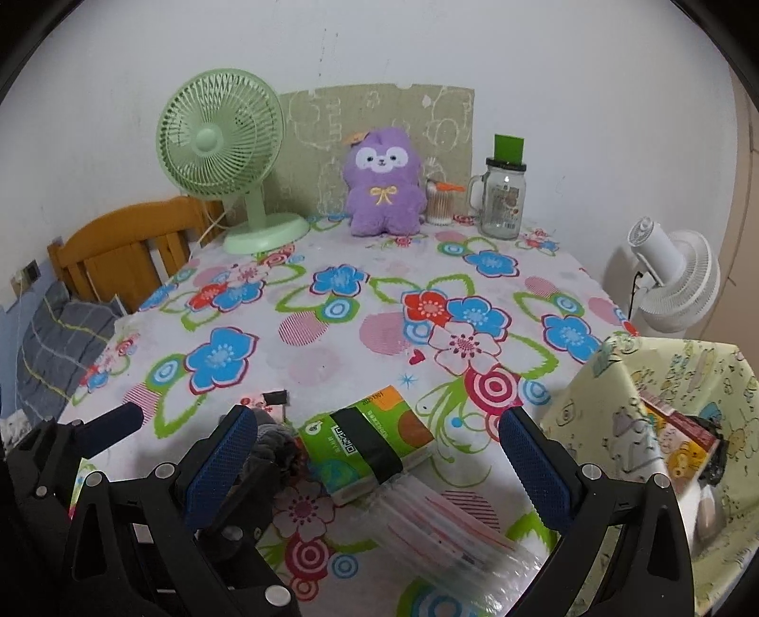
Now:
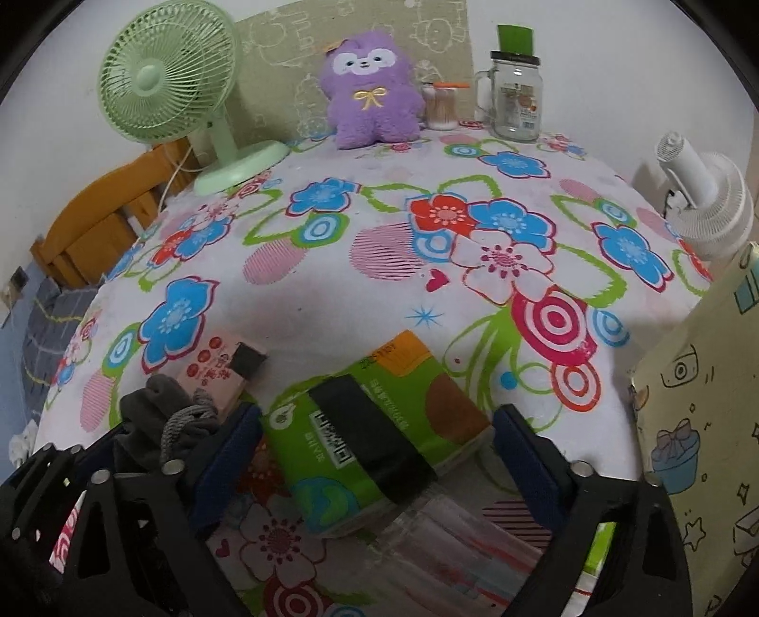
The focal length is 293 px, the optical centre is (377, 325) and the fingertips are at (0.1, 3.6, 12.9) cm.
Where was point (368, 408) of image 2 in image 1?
[366, 425]
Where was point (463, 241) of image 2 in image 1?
[439, 330]
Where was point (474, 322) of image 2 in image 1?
[438, 385]
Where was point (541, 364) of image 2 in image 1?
[479, 413]
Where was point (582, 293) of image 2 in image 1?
[519, 369]
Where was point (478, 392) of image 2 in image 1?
[437, 427]
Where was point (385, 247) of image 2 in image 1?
[384, 329]
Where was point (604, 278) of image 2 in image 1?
[540, 358]
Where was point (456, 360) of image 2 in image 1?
[424, 407]
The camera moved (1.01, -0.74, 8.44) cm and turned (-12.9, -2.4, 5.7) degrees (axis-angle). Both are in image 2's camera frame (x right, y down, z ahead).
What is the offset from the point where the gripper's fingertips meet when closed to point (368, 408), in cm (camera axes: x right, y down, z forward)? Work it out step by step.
Match in image 1: (366, 425)
Lens distortion: too large to triangulate
Estimated depth ≈ 9.7 cm
Right of the camera = (x - centre x) * depth / focal length = (368 - 377) * 9.7 / 293 = -0.3 cm
Down from the camera = (y - centre y) * depth / focal length = (408 - 325) * 9.7 / 293 = 2.7 cm
Offset = (right, down, depth) - fingertips = (-0.3, 2.7, 9.7) - (0.1, 3.6, 12.9) = (-0.4, -0.9, -3.2) cm
Is that point where the fingertips would close? maybe
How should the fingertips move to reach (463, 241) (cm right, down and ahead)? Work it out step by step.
Match in image 1: (439, 330)
Lens distortion: too large to triangulate
Estimated depth ≈ 18.7 cm
Right of the camera ≈ 5.9 cm
Down from the camera ≈ -5.7 cm
Offset = (right, down, depth) - fingertips = (5.9, -5.7, 18.7) - (0.1, 3.6, 12.9) = (5.8, -9.3, 5.8) cm
Is that point where the fingertips would close? no
